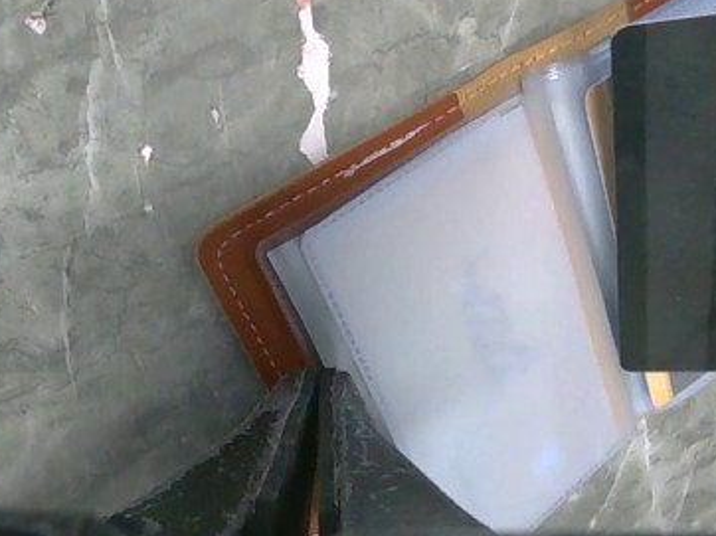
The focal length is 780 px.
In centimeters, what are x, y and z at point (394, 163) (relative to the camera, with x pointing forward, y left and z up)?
(14.7, -0.7, 2.0)

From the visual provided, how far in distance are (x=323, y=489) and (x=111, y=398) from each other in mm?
64

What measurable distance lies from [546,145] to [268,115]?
59 mm

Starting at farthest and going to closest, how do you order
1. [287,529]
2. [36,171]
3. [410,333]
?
[410,333]
[36,171]
[287,529]

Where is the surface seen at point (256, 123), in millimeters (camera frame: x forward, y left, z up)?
(137, 18, 25)

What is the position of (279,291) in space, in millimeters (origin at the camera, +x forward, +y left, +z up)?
(142, 14, -4)

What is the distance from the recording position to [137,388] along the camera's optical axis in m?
0.140

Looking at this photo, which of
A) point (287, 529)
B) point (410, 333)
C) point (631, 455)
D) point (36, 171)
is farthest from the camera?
point (631, 455)

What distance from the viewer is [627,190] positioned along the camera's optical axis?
0.157 m

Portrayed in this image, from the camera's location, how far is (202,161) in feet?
0.441

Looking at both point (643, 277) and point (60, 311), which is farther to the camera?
point (643, 277)

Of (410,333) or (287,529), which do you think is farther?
(410,333)

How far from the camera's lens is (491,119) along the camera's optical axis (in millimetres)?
154

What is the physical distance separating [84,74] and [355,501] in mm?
80

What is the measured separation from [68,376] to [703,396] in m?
0.172

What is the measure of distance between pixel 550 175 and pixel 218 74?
72mm

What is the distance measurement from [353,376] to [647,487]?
0.117 metres

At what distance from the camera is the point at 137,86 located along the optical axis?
12.6cm

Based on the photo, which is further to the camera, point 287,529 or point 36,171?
point 36,171

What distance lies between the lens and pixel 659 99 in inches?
5.74

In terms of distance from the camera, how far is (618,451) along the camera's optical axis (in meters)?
0.208

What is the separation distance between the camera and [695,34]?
0.135 meters

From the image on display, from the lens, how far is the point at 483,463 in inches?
6.68
